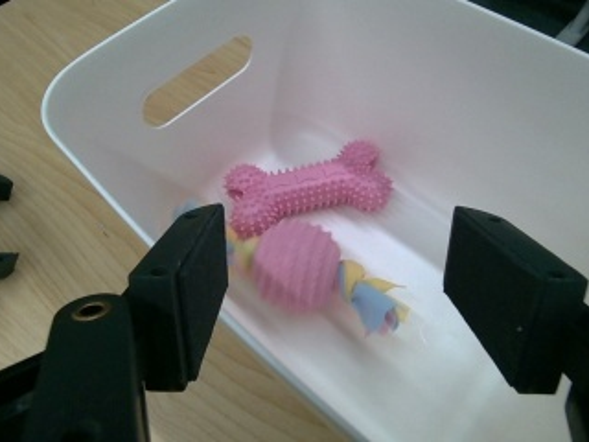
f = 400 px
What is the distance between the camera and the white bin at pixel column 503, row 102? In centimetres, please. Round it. roughly 21 centimetres
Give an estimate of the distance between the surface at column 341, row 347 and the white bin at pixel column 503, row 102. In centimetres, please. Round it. roughly 17 centimetres
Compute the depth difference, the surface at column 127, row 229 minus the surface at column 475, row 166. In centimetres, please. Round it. roughly 6 centimetres
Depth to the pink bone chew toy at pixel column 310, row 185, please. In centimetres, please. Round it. roughly 28 centimetres
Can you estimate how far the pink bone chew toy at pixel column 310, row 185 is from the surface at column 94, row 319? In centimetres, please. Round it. roughly 22 centimetres
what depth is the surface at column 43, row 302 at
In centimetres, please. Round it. roughly 28 centimetres
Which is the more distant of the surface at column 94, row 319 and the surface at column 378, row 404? the surface at column 378, row 404
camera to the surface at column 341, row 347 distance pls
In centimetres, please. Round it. roughly 25 centimetres
